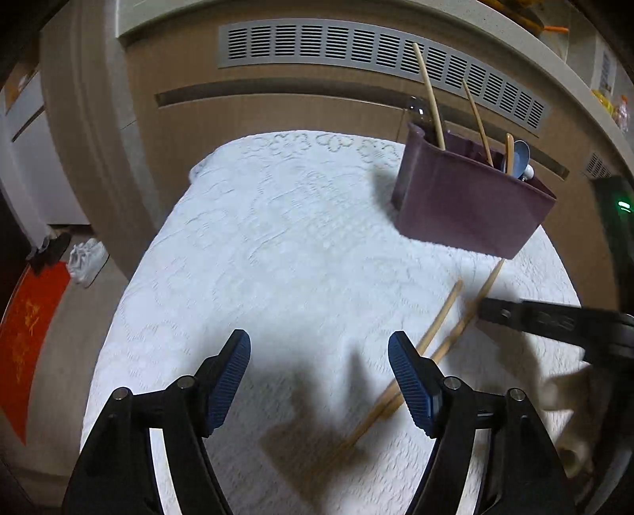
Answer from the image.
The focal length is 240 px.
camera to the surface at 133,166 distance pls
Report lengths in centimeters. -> 36.4 cm
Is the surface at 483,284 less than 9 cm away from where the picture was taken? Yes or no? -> no
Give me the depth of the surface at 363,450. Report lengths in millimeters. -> 124 mm
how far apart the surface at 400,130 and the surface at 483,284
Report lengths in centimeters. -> 28.2 cm
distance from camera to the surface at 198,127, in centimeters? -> 36.0 cm
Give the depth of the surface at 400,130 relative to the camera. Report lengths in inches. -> 13.7 in
